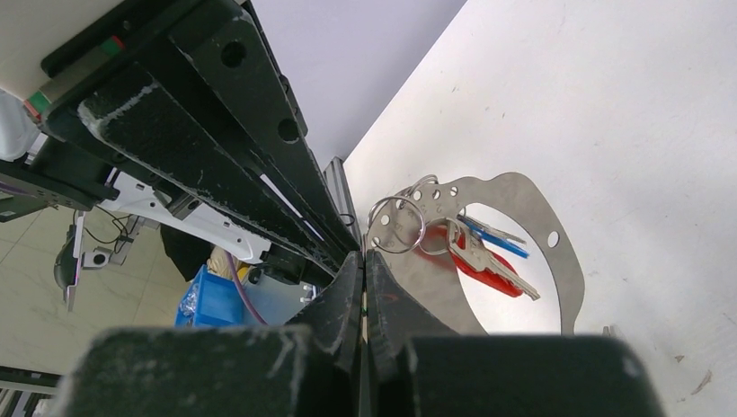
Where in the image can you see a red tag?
[492, 282]

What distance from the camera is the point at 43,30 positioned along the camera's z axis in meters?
0.096

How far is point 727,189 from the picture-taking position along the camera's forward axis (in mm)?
254

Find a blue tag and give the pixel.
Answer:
[510, 247]

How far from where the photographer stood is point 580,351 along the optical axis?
0.032 meters

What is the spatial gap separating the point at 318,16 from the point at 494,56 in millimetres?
315

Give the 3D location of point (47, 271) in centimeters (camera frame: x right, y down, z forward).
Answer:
(-198.4, 39.2, 236.9)

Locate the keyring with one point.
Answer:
(421, 235)

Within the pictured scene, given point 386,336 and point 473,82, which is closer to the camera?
point 386,336

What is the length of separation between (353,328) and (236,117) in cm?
7.9

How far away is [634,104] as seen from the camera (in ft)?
1.088

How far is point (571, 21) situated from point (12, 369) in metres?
2.946

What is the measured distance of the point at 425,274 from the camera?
161mm

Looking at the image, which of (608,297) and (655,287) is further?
(608,297)

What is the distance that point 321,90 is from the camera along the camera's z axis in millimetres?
750

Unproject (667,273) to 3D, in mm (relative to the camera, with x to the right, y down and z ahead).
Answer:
(204, 44, 261)

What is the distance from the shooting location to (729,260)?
0.780ft

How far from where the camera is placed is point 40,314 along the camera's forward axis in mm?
2254

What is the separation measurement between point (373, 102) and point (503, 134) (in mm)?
383

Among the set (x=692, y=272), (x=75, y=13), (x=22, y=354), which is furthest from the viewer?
(x=22, y=354)
